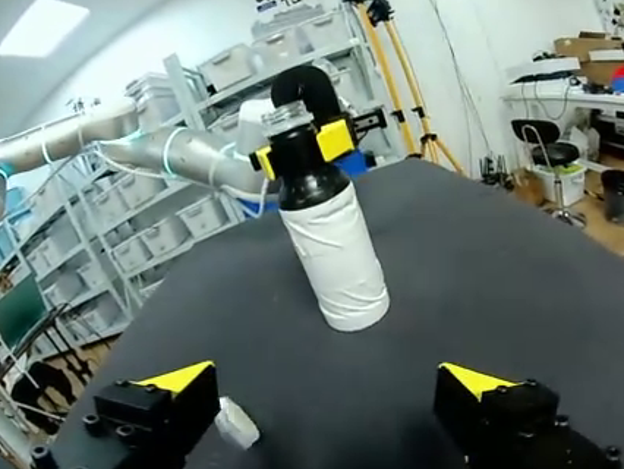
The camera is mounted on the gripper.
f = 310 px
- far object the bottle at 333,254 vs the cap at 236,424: bottle
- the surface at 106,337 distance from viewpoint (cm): 241.6
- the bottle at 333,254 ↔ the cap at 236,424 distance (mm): 141
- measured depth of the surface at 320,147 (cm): 21.9
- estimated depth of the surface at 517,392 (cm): 6.4
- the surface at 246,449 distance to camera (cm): 18.2
